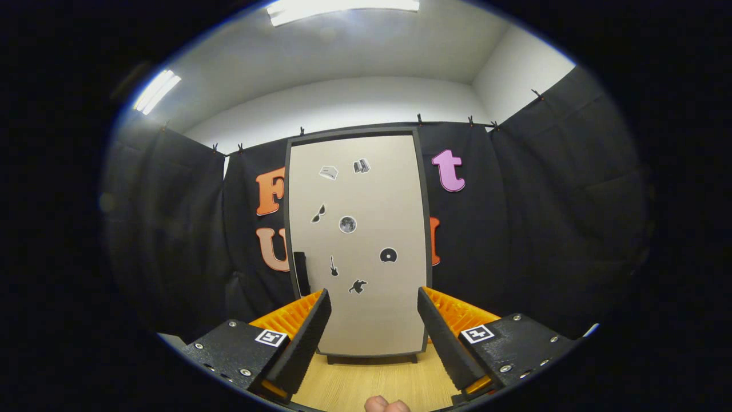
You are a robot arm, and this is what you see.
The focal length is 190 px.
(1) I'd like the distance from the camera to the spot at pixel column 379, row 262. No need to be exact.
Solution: 0.33 meters.
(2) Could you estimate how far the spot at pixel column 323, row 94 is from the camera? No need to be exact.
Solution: 1.18 meters.
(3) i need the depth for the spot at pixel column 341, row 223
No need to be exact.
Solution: 0.34 meters.
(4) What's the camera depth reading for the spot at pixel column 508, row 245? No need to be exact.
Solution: 0.82 meters.
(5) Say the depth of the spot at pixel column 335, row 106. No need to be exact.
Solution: 1.15 meters.
